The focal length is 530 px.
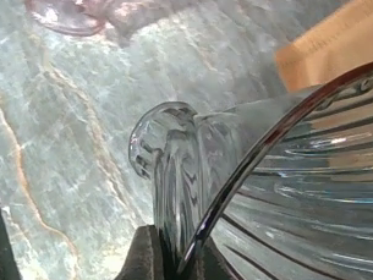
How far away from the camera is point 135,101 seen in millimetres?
223

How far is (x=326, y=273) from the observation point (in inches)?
7.04

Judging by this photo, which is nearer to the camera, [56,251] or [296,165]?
[296,165]

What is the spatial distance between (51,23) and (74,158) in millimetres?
59

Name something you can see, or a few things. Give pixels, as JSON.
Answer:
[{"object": "clear ribbed dripper", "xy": [336, 209]}]

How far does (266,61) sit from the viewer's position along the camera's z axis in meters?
0.205

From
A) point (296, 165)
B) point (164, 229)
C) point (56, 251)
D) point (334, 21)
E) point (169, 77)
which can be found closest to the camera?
point (164, 229)

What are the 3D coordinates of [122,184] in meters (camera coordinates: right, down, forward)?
(-0.027, 0.019, 0.228)

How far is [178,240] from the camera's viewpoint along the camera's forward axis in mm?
127

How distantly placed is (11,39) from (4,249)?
3.97 inches

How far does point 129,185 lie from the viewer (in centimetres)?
22.7

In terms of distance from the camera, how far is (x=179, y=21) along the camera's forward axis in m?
0.214

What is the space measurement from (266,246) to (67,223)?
0.332 feet

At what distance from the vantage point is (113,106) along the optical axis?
0.742 ft

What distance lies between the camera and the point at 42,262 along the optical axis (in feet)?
0.800

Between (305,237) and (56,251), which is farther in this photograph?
(56,251)

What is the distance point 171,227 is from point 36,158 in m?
0.123

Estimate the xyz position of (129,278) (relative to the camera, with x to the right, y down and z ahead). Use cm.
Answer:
(-1.1, 2.8, 10.4)
